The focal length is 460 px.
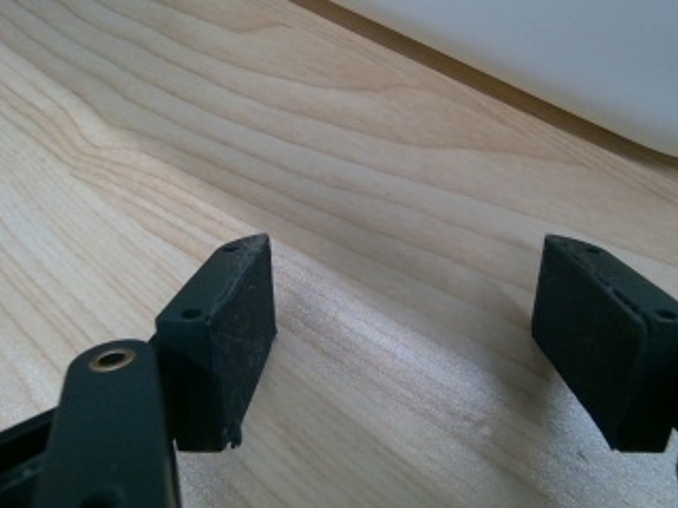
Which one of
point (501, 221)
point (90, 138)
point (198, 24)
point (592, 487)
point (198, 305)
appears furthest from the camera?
point (198, 24)

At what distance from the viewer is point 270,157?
13.2 cm

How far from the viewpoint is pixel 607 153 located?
12.6cm

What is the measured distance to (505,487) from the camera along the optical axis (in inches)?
3.46

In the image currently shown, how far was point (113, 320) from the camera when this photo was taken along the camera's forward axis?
0.362ft

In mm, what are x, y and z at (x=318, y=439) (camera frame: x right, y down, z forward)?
(-4, 38, 95)

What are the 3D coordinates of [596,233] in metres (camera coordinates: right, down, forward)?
(0.066, -0.005, 0.114)

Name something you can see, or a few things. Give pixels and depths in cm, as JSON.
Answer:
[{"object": "wooden table", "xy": [79, 159], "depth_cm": 13.5}]

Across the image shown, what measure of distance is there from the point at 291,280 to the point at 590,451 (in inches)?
2.93

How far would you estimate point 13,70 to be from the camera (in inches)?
6.10

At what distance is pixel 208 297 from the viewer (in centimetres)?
6.5

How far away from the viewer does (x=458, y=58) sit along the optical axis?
13.5 centimetres

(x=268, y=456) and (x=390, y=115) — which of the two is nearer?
(x=268, y=456)

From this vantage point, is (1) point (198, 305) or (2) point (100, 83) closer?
(1) point (198, 305)

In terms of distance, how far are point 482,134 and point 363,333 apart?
0.070 m

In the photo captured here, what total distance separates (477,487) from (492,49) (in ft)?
0.356

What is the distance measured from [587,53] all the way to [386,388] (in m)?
0.092

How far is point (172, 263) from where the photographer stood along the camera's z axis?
11.7cm
